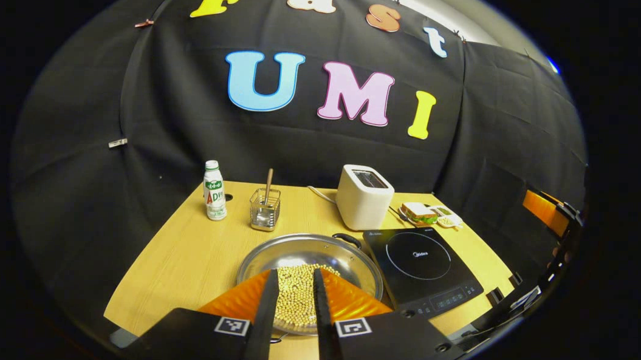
Query: How far do you reckon pixel (436,271) is from pixel (215,291)?
A. 49.9 cm
B. 79.7 cm
Result: A.
Query: Depth estimate for pixel (310,140), please.
A. 86.6 cm
B. 41.7 cm
Result: A.
Query: Where along the depth axis is pixel (215,291), counting from the camera?
A. 14.0 cm
B. 29.1 cm
Result: B.
Query: Could you estimate how far pixel (283,229) is from the camera?
A. 206.9 cm
B. 133.1 cm
C. 85.6 cm
D. 55.1 cm
Result: D.
Query: Which is further off, pixel (417,121) or pixel (436,271)?
A. pixel (417,121)
B. pixel (436,271)
Result: A.
Query: Pixel (420,281) or pixel (407,208): which one is farther away from the camera?
A. pixel (420,281)
B. pixel (407,208)
Result: B.
